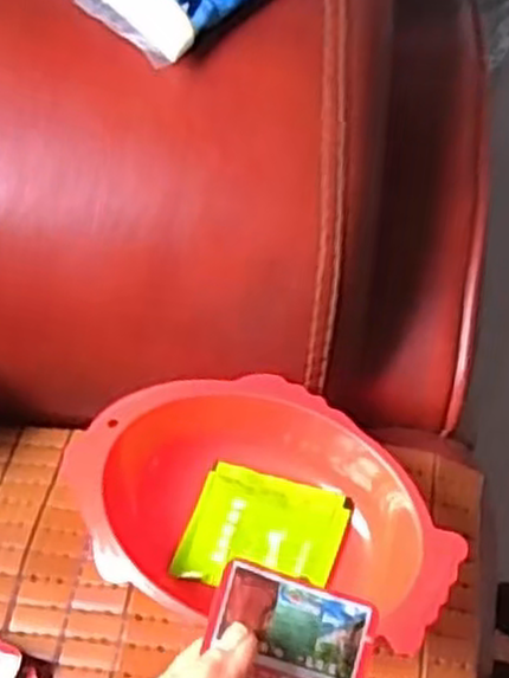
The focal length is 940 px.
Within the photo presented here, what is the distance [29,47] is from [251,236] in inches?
6.51

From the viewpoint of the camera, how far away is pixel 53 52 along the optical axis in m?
0.547

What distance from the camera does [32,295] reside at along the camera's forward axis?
1.773 ft

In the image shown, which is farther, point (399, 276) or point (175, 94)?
point (399, 276)

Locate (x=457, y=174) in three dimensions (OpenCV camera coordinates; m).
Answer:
(0.132, -0.105, 0.627)

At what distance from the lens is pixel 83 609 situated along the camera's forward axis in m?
0.527

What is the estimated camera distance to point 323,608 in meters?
0.375

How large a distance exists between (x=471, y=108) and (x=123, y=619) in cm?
40.7

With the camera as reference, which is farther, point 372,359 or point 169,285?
point 372,359

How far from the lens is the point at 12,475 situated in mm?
592

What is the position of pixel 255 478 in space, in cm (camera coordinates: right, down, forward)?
(0.0, 8.4, 55.7)

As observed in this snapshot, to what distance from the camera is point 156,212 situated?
531 millimetres

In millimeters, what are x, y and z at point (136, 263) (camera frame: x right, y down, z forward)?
(-66, -41, 534)

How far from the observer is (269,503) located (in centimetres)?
54.7

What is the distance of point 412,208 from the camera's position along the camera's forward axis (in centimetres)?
60.5

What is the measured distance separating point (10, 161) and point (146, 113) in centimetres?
8.1

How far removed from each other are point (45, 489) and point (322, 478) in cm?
17.5

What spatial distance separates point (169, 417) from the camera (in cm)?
54.1

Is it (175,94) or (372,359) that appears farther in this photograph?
(372,359)

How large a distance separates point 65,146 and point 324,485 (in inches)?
9.58

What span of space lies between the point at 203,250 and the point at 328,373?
106 mm
